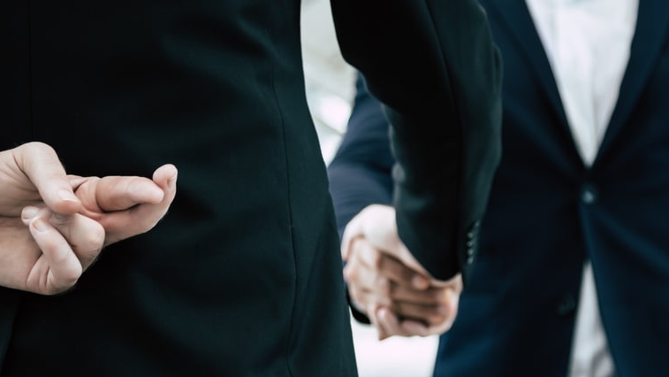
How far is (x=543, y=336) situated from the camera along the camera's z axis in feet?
6.88

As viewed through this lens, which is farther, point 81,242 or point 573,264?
point 573,264

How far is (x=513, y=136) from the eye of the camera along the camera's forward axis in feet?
7.20

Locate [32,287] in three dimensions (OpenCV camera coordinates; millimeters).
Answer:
(-239, 78, 971)

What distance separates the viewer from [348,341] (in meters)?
1.20

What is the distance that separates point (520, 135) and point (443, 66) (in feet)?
3.10

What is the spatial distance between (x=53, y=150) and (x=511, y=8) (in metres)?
1.45

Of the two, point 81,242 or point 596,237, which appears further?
point 596,237

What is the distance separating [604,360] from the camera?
216 centimetres

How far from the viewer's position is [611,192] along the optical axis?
83.9 inches

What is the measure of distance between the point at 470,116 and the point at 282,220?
0.35 meters

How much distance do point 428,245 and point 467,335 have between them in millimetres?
630

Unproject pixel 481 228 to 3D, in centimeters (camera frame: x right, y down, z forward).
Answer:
(27, 7, 221)

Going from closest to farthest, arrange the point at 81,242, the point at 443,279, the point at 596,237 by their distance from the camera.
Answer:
1. the point at 81,242
2. the point at 443,279
3. the point at 596,237

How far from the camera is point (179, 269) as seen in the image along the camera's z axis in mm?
1023

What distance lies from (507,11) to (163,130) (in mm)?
1358

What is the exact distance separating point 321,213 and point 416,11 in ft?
0.77

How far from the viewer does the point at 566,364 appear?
2073mm

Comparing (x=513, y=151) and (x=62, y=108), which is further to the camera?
(x=513, y=151)

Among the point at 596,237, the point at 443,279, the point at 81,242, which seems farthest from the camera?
the point at 596,237

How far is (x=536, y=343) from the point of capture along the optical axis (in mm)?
2097

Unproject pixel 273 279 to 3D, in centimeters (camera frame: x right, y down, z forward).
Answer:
(-5, 8, 106)

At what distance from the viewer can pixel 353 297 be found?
219cm
